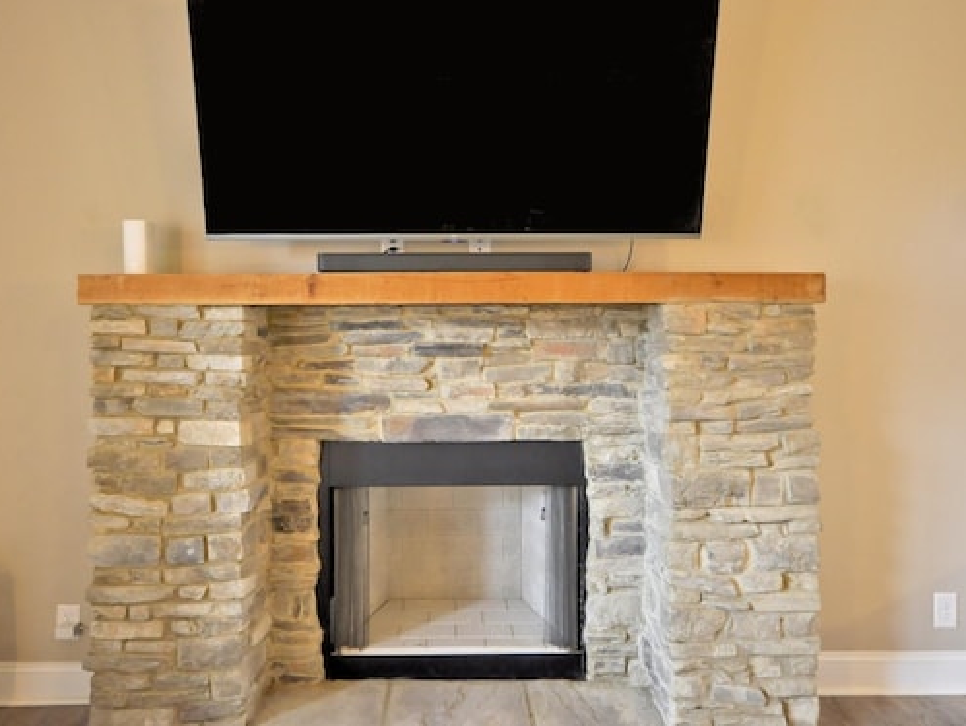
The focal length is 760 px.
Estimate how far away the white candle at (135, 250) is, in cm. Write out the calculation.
Edges: (135, 219), (135, 273)
Real size ≈ 15.8 cm
Apparent size = 273 − 219 = 54 px
Depth = focal length × real size ÷ apparent size = 760 × 15.8 ÷ 54 = 222.4 cm
